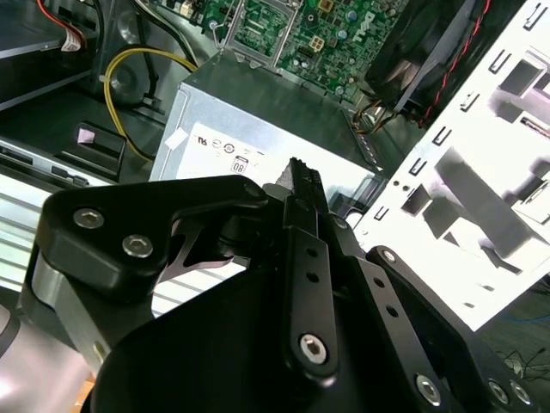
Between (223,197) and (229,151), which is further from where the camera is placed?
(229,151)

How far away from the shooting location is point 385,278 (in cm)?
9.8

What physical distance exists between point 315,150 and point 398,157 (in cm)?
7.3

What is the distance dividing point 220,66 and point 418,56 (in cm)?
14.2

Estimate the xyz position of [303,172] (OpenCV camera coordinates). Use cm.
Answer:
(1.4, -1.4, 15.8)

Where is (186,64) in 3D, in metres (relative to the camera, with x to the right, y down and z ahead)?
(-0.078, -0.124, 0.302)

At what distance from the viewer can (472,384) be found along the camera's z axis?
78 mm

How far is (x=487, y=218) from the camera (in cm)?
31.2

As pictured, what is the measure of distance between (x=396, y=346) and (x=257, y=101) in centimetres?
19.0

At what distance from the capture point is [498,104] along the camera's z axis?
1.128ft

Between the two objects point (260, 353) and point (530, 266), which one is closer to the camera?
point (260, 353)

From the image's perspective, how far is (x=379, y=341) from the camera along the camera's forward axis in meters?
0.07

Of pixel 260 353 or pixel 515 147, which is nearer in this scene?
pixel 260 353

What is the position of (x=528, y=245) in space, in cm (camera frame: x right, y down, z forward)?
(19.9, 3.3, 26.3)

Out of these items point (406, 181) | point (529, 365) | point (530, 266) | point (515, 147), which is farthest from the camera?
point (529, 365)

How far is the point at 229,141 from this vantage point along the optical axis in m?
0.21

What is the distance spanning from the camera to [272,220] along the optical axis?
0.12m

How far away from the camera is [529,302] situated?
5.543 ft

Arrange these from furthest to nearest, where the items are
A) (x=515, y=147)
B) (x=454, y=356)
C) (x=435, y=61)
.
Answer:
(x=515, y=147) → (x=435, y=61) → (x=454, y=356)

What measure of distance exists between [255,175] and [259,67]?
0.463ft

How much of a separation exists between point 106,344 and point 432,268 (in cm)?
48.3

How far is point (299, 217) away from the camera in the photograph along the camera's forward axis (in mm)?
116

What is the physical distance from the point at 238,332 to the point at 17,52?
25.6 centimetres
